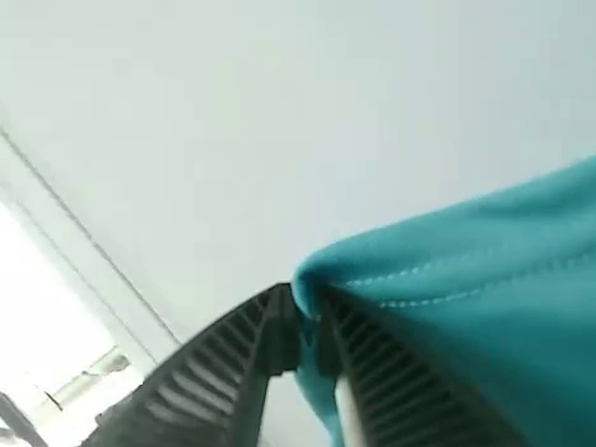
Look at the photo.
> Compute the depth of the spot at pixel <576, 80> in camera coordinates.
~33.5 cm
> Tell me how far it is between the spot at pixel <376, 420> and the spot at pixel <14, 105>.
~43.1 cm
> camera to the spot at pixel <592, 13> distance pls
~31.8 cm
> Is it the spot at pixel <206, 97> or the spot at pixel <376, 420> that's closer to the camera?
the spot at pixel <376, 420>
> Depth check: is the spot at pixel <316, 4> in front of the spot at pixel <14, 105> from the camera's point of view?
yes
